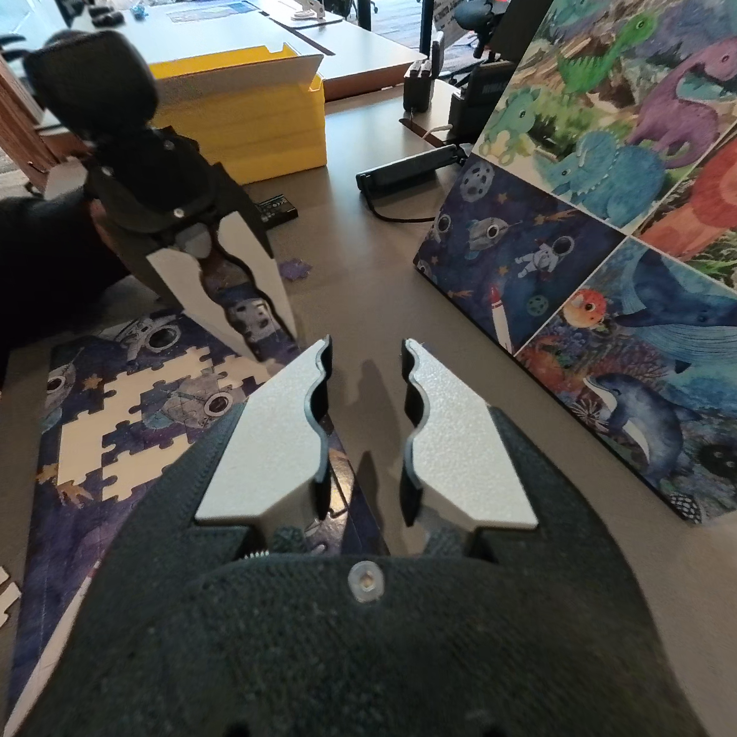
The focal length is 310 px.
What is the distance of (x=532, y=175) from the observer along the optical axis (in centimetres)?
23.7

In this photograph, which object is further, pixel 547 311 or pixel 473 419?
pixel 547 311

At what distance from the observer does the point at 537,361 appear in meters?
0.249

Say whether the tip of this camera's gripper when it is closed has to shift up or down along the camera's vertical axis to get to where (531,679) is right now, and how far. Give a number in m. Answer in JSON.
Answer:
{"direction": "down", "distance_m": 0.055}

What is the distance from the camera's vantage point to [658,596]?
17.5 centimetres

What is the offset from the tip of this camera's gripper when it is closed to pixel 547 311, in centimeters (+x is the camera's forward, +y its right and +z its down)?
(8.7, 13.9, -2.9)

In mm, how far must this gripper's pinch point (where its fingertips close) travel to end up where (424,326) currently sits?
152

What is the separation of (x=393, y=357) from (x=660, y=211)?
0.197 meters

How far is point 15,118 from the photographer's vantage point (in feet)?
4.106

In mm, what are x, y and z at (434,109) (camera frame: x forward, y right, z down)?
(571, 122, -478)

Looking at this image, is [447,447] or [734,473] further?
[734,473]

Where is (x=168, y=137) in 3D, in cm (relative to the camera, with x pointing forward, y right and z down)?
(20.2, -13.1, -15.1)

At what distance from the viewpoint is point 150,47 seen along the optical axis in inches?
33.25

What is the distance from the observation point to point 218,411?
9.94 inches

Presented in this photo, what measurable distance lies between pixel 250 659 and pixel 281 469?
3.5 cm

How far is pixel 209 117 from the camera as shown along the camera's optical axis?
36.9cm

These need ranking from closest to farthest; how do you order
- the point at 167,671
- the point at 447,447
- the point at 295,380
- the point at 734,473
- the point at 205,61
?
the point at 167,671
the point at 447,447
the point at 295,380
the point at 734,473
the point at 205,61

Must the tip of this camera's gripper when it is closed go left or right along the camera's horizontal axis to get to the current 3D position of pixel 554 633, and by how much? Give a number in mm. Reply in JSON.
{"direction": "right", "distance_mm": 27}

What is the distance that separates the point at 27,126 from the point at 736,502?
2.241 meters

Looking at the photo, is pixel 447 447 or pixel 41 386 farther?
pixel 41 386

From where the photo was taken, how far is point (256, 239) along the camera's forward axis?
0.232 metres

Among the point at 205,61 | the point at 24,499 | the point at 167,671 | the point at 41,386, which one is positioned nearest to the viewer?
the point at 167,671

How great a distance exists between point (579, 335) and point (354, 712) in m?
0.252

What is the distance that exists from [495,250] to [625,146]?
0.096 m

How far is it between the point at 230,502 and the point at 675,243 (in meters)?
0.262

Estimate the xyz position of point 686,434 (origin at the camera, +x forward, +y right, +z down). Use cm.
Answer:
(18.8, 19.3, 4.0)

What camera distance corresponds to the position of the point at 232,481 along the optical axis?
70mm
